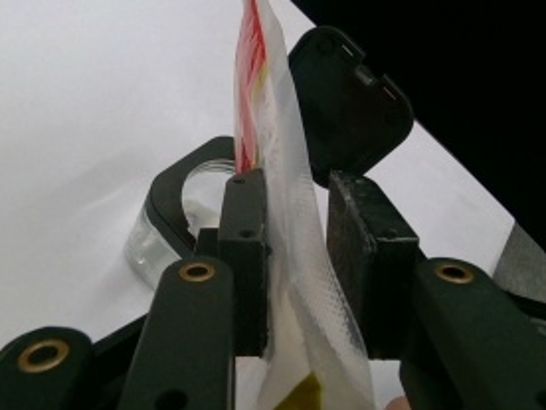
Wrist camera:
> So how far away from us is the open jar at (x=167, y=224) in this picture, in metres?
Around 0.210 m.
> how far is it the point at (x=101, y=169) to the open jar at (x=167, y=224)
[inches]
Around 4.5 in.
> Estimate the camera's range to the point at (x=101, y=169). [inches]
Around 11.6 in.
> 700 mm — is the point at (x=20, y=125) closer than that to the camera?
Yes.
